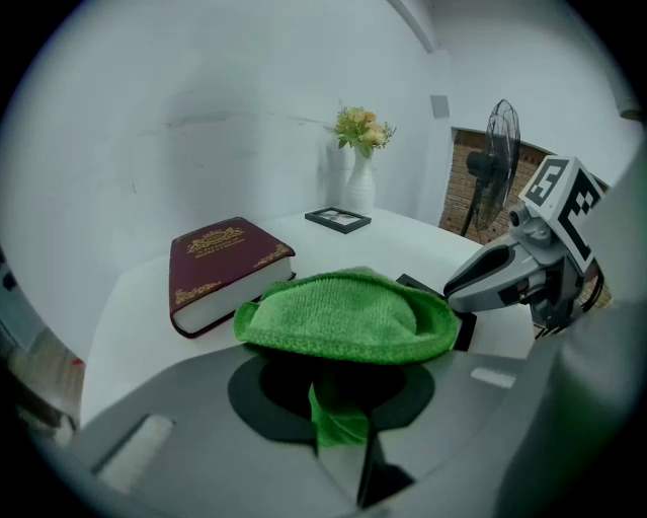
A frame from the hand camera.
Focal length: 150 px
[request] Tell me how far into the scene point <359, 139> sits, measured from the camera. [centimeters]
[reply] 33 centimeters
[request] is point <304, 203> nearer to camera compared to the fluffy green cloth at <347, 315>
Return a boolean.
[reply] False
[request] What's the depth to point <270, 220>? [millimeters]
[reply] 423 millimeters
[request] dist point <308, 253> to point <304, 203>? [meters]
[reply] 0.27 meters
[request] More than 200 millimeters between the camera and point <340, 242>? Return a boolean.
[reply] True
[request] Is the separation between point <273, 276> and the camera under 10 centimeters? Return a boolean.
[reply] False
